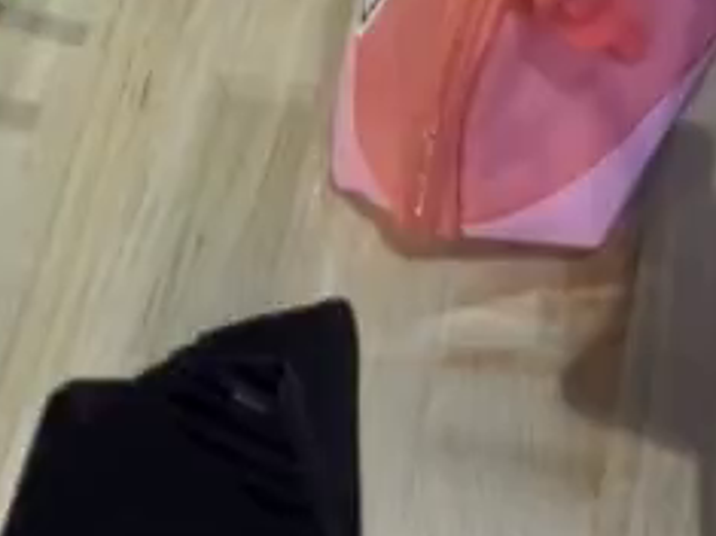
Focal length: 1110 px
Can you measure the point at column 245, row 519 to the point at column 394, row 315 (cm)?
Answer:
16.4 cm
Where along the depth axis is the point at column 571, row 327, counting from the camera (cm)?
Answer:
29.5 cm
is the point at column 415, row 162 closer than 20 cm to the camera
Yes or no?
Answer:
No
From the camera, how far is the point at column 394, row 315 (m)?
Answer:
0.295 m
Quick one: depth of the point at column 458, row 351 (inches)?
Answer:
11.5 in
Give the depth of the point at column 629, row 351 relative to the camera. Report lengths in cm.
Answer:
29.3 cm
